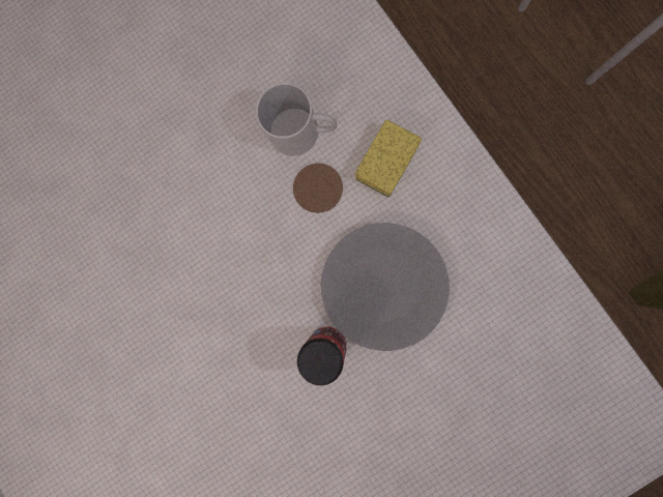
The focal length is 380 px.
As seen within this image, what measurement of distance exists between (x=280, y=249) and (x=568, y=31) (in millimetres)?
1507

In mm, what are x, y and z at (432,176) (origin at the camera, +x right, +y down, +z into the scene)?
(174, -124, 660)

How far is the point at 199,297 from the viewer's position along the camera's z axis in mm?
680

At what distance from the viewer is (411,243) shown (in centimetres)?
64.2

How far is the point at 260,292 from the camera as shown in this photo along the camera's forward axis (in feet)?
2.204

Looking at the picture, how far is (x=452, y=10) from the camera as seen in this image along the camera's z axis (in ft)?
4.912

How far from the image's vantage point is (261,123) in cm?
60.8

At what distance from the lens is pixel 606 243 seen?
55.16 inches

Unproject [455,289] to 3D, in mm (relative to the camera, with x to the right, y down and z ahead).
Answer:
(208, 69, 646)

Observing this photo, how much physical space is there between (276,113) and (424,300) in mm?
412

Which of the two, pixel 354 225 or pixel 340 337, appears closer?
pixel 340 337

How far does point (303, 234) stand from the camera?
67.2 centimetres

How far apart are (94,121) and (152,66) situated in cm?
14.9

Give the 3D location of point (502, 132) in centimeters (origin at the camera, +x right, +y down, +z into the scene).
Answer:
(64.9, -44.1, 145.4)

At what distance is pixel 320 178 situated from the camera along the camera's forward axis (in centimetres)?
67.1

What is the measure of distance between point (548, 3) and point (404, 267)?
1453 millimetres

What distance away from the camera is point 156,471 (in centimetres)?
66.7

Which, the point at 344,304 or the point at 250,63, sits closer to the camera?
the point at 344,304

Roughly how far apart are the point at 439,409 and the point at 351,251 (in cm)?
30.1

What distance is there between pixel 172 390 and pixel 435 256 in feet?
1.674
